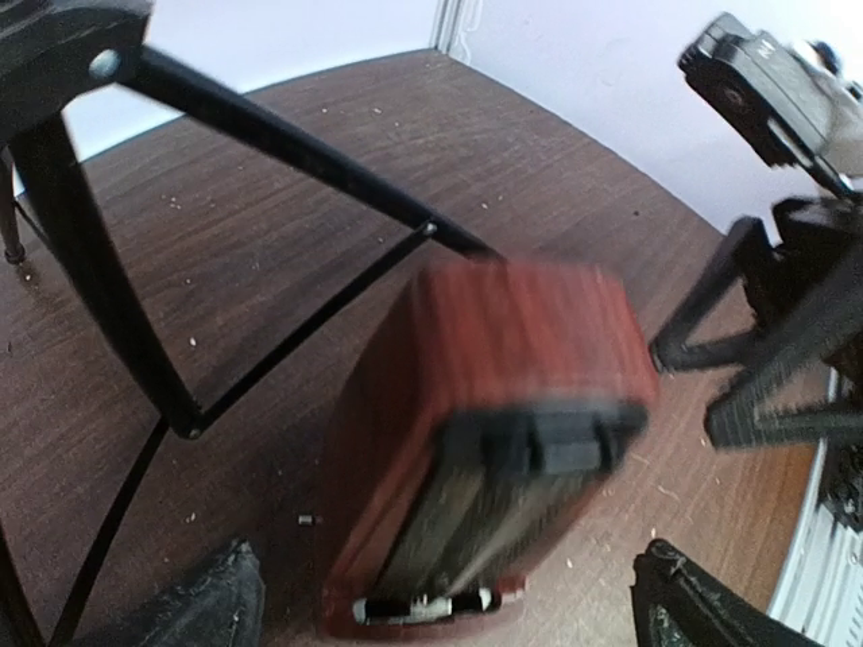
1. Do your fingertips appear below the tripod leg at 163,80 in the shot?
Yes
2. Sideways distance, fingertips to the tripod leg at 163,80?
7.0 centimeters to the left
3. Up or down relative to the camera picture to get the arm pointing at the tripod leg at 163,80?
Up
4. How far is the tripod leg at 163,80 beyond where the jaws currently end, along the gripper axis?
4.0 centimeters
